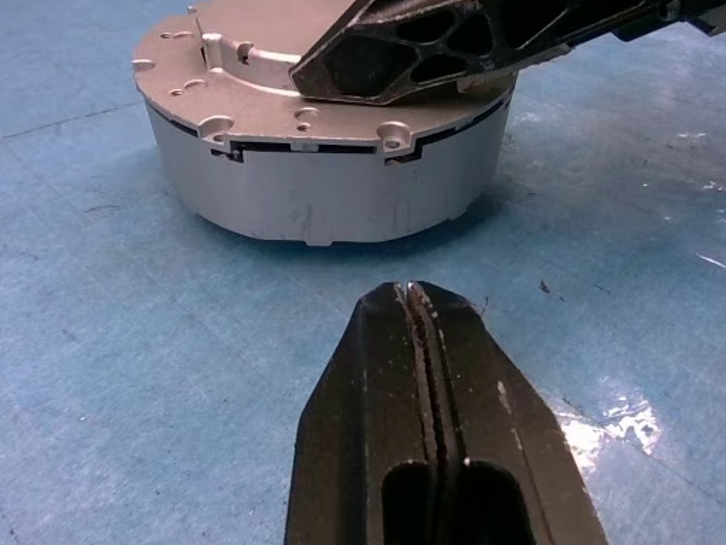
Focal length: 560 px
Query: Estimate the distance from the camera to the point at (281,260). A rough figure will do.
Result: 0.13 meters
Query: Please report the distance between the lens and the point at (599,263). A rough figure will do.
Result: 0.13 meters
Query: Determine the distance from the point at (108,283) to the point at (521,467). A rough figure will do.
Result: 0.10 meters
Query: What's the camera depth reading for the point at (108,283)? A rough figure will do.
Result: 0.13 meters
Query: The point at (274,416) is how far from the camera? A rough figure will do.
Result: 0.10 meters
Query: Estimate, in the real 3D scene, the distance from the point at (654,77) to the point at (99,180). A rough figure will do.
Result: 0.20 meters
